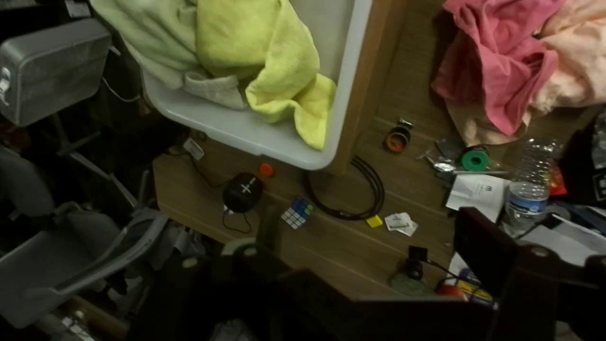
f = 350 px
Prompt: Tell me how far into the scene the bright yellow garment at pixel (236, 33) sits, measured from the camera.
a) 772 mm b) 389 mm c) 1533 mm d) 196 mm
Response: b

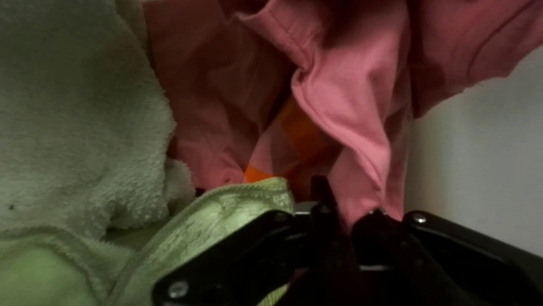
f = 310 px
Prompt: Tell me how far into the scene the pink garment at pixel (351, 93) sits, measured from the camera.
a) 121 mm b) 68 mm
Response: a

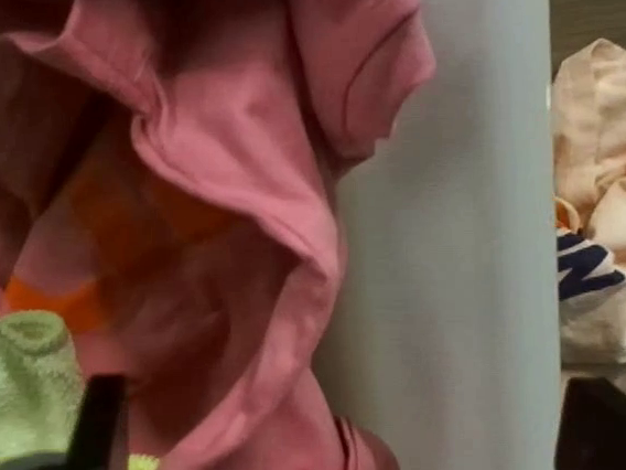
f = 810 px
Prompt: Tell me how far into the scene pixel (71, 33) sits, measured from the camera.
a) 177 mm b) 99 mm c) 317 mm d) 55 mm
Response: a

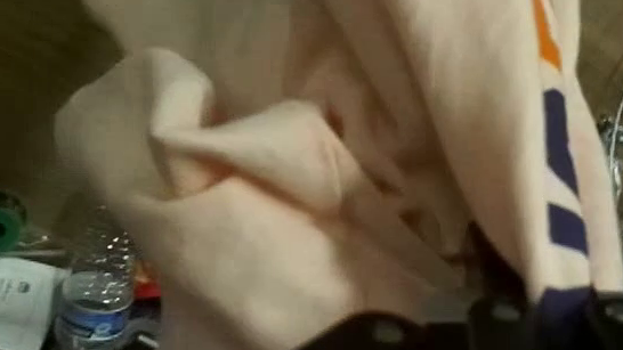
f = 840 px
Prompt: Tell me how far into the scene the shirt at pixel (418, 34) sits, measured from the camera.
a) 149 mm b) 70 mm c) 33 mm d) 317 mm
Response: a

